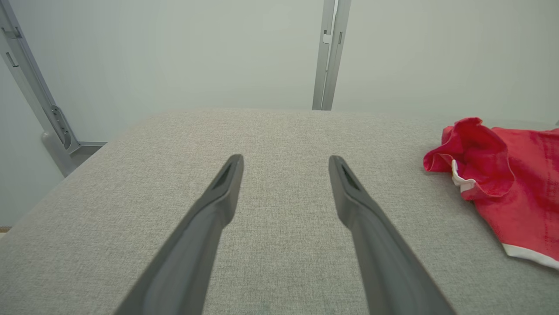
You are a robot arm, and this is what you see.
I'd like the distance from the camera to the point at (x=261, y=43).
~67.6 cm

What's the distance from my viewpoint to the garment located at (x=502, y=179)?
~21.8 cm

the camera and the point at (x=246, y=277) more than 26 cm apart? Reply YES or NO.
NO

Compared with the point at (x=238, y=58), is the point at (x=147, y=226) closer to the camera? Reply YES or NO.
YES

Range to the point at (x=397, y=166)?
~29.3 cm

Of the point at (x=451, y=108) and the point at (x=489, y=249), which one is farther from the camera?
the point at (x=451, y=108)

